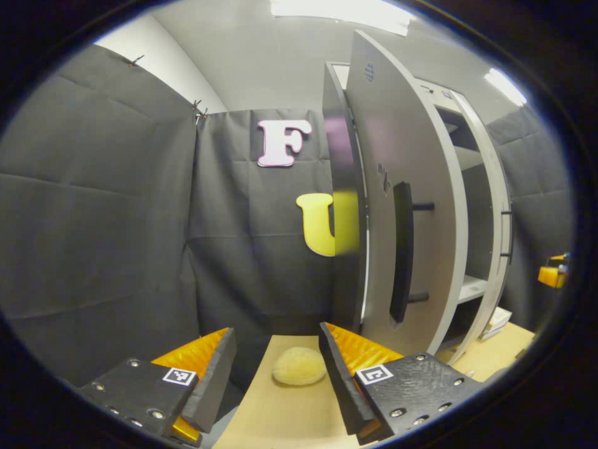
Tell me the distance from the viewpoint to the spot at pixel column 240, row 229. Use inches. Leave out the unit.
33.2
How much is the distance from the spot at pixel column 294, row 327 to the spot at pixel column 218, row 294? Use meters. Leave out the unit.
0.417
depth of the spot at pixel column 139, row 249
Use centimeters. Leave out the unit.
53.3
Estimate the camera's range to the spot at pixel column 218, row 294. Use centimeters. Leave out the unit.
80.0
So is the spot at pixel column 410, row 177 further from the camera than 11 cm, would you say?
Yep.
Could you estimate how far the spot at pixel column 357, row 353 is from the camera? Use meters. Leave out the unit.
0.092
